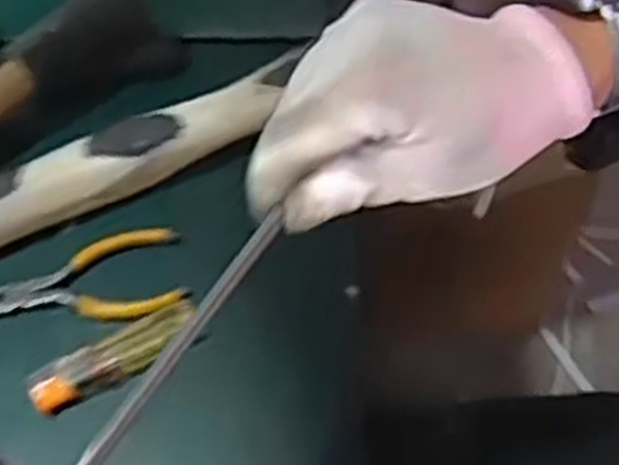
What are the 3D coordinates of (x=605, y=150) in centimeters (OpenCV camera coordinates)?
(14.4, -4.0, 46.4)

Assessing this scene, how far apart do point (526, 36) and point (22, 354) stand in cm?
28.8

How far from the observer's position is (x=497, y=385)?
1.227 m

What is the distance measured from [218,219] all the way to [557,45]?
8.45 inches

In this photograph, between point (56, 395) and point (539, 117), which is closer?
point (539, 117)

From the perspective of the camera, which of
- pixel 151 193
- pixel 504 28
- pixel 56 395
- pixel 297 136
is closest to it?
pixel 297 136

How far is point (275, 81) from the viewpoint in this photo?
53.4 centimetres

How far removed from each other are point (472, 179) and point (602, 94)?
0.070 m

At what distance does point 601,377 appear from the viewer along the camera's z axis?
1262 mm

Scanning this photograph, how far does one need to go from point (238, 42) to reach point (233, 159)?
9.3 centimetres

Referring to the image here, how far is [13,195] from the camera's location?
0.498 meters

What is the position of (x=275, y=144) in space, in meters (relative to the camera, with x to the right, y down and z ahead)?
(-0.012, -0.032, 0.354)

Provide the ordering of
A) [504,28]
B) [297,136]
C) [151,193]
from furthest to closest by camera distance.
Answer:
[151,193], [504,28], [297,136]

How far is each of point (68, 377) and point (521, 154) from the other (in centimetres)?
23.9

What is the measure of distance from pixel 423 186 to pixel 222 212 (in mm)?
181

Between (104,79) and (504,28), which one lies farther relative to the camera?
(104,79)

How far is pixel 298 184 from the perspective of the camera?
1.180 ft

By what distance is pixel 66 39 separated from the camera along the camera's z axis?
0.539m

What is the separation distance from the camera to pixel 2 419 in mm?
472

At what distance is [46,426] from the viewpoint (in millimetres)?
464

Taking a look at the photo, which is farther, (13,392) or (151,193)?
(151,193)

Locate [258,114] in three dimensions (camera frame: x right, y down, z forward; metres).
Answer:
(-0.028, -0.065, 0.525)

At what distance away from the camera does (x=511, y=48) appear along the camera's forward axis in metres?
0.375
